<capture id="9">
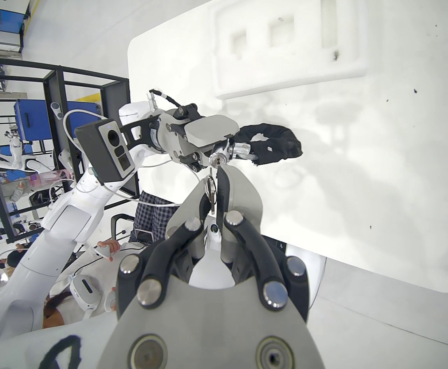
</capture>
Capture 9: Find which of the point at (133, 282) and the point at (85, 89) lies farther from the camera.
The point at (85, 89).

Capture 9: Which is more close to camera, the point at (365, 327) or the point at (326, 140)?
The point at (326, 140).

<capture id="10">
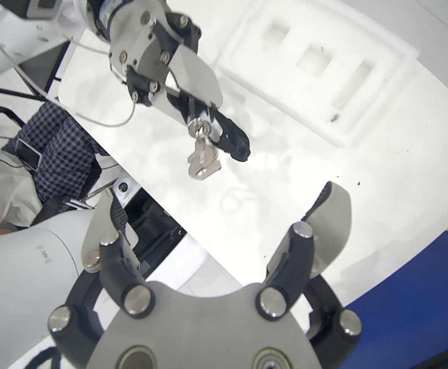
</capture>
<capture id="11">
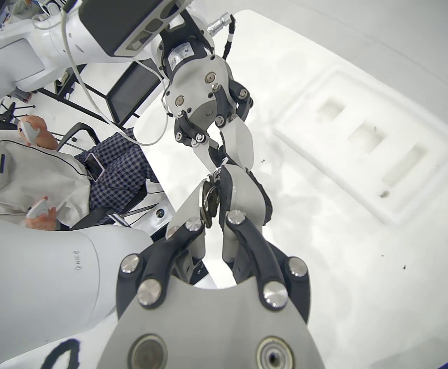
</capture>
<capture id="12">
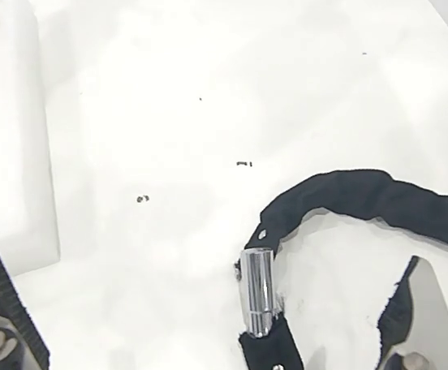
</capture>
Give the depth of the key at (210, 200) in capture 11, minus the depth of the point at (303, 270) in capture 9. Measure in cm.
4.5 cm.

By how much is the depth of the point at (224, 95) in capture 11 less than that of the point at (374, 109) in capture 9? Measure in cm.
12.6 cm.

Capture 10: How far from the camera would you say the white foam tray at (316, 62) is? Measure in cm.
~32.8 cm.

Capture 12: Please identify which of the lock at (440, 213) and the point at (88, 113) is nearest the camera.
The lock at (440, 213).

